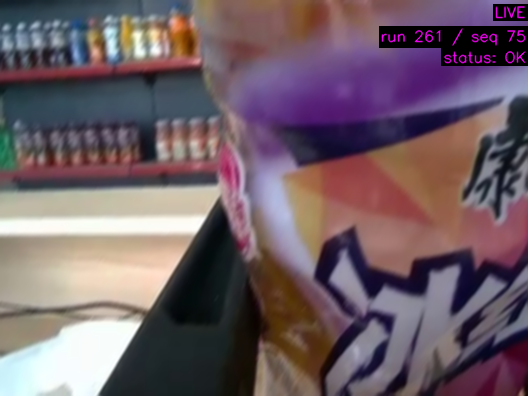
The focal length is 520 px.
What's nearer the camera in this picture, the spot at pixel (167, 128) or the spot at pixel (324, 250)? Between the spot at pixel (167, 128) and the spot at pixel (324, 250), the lens is nearest to the spot at pixel (324, 250).
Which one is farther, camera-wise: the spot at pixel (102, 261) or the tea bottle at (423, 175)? Of the spot at pixel (102, 261) and the tea bottle at (423, 175), the more remote from the camera is the spot at pixel (102, 261).
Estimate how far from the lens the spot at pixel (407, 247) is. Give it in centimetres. The picture puts the spot at pixel (407, 247) at a depth of 7 centimeters.
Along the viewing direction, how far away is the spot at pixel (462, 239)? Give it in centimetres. From the viewpoint of this photo, the spot at pixel (462, 239) is 6 centimeters away.
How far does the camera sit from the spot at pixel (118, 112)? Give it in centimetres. The distance from the camera to the spot at pixel (118, 112) is 232 centimeters.
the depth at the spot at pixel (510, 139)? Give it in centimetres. From the look of it, the spot at pixel (510, 139) is 6 centimeters from the camera.
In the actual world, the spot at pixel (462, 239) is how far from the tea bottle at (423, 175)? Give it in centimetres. The direct distance between the spot at pixel (462, 239) and the tea bottle at (423, 175) works out to 1 centimeter.
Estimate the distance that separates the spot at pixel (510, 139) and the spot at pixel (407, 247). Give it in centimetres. The distance separating the spot at pixel (510, 139) and the spot at pixel (407, 247) is roughly 2 centimeters.
